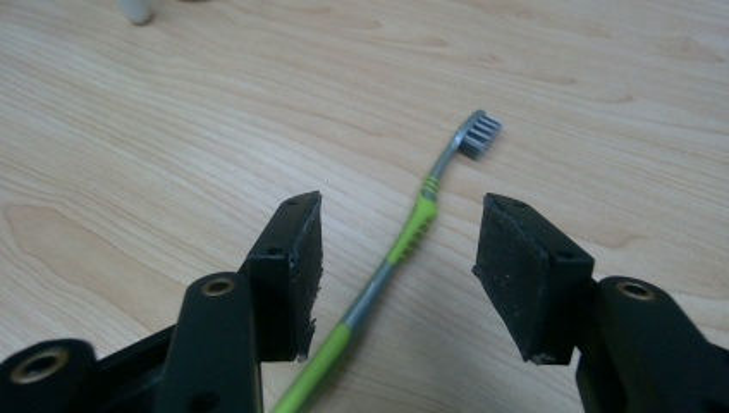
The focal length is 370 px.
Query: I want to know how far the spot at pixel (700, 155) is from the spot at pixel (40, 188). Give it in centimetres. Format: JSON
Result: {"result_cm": 34.7}
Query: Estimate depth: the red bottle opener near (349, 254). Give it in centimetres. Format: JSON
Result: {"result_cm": null}
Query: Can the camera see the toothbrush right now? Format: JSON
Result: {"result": true}
